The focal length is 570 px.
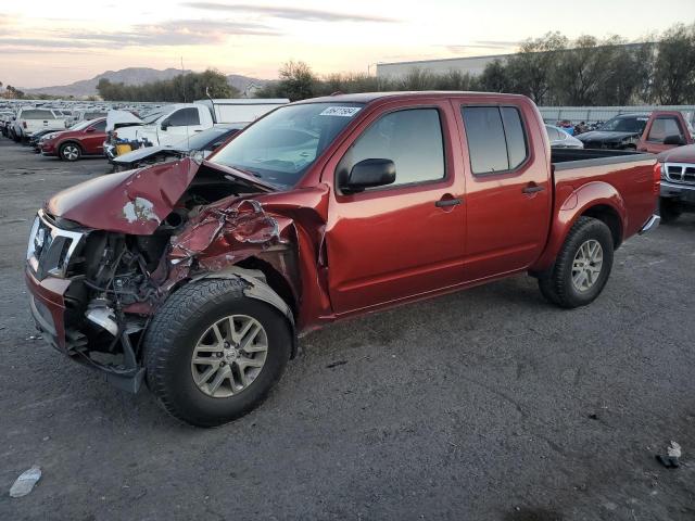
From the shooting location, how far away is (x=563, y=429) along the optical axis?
11.1ft

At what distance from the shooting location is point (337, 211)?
11.9 feet

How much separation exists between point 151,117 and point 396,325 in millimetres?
15742

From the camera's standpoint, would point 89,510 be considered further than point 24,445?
No

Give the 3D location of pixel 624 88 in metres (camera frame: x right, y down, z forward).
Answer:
(25.73, -15.96, 52.88)

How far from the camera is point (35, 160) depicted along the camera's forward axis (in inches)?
859

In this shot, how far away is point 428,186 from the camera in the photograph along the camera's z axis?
4035 millimetres

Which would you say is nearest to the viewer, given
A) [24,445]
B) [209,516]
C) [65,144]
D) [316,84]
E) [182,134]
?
[209,516]

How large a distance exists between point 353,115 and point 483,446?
227 cm

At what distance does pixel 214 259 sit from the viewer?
128 inches

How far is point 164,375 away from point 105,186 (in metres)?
1.20

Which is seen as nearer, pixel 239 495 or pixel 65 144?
pixel 239 495

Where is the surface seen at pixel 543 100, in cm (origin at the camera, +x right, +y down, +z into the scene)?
(2041, -1668, 5938)

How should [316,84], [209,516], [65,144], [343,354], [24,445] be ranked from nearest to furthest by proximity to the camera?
[209,516] < [24,445] < [343,354] < [65,144] < [316,84]

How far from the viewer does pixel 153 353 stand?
3.04 m

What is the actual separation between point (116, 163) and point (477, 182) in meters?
2.66

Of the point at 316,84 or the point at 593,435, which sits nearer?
the point at 593,435

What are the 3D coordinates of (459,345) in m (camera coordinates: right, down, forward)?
(0.89, 0.68, 4.52)

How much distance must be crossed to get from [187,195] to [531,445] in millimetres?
2644

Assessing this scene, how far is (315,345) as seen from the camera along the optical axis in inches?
177

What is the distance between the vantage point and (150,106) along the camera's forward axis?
157 feet

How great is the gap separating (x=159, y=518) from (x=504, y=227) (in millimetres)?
3178

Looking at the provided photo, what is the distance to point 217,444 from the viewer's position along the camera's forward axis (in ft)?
10.5
